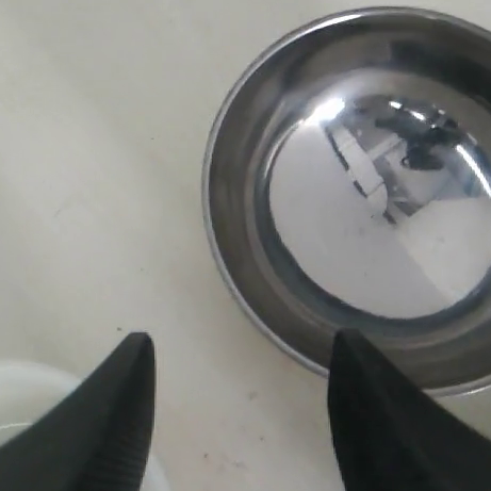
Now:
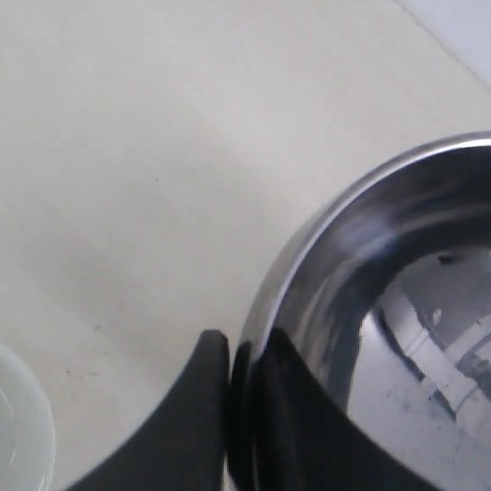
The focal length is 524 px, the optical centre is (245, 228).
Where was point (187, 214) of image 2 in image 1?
[399, 244]
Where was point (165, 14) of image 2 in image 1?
out of view
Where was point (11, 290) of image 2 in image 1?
[153, 323]
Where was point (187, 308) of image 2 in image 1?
hidden
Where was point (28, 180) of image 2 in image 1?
[190, 180]
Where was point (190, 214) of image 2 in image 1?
[402, 245]
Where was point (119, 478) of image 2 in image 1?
on the gripper
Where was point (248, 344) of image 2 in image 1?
on the gripper
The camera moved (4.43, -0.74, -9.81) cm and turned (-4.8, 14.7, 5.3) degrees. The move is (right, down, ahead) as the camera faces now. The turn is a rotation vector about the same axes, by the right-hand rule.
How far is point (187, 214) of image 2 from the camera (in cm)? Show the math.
Same point in image 1: (399, 244)
Lens distortion: small
With the camera's turn undone = (399, 244) rotated by (4.8, -14.7, -5.3) degrees = (259, 192)
Shift in x = 259 − 187 = 72 px
Pixels from centre = 259 − 245 = 14 px
Depth = (focal length × move right − pixels from centre × move ahead) / shift = (524 × 4.43 − 14 × (-9.81)) / 72 = (2321.32 − (-137.34)) / 72 = 2458.66 / 72 = 34.1 cm
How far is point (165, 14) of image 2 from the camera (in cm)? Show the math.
Same point in image 1: out of view, so can't triangulate
Depth by eye ≈ 36.5 cm
